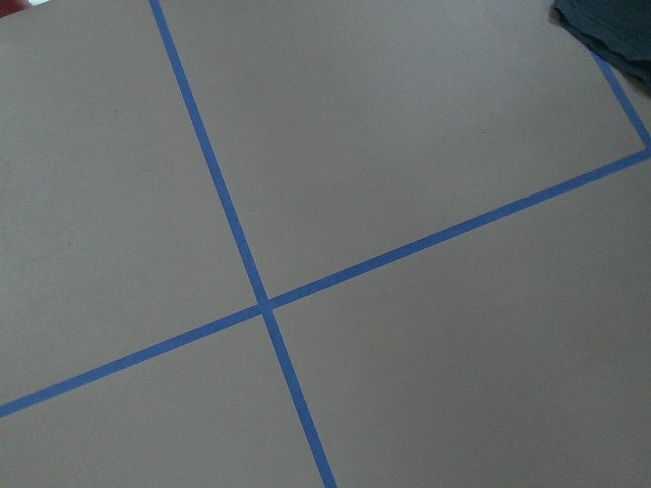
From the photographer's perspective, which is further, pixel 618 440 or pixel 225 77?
pixel 225 77

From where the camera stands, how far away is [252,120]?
477mm

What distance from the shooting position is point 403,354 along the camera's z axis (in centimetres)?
42.5

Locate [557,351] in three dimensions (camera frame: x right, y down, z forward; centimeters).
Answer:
(20.7, 9.3, 42.2)

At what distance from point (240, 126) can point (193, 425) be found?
0.941ft

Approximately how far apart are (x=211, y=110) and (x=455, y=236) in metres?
0.273

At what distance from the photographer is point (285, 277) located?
443 mm

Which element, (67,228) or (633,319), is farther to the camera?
(67,228)

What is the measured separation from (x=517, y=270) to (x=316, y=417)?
0.741 ft

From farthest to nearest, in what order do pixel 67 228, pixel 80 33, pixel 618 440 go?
pixel 80 33 > pixel 67 228 > pixel 618 440

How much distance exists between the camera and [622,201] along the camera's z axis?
44.8 centimetres

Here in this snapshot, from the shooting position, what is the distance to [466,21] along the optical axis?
0.493m

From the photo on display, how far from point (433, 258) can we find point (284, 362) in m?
0.168

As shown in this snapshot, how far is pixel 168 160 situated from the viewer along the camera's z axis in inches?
18.55

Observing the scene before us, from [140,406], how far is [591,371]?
40.2cm

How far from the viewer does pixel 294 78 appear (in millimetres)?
486

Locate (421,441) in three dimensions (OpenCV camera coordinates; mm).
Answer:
(83, 169, 410)

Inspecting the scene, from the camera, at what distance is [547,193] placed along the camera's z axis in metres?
0.453

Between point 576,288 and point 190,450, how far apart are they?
1.232 ft

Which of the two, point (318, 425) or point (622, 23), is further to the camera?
point (622, 23)

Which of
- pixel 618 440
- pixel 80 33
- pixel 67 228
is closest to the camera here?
pixel 618 440

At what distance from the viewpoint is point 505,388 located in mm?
417

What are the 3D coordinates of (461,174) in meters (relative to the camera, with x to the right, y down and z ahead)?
(0.131, -0.070, 0.459)
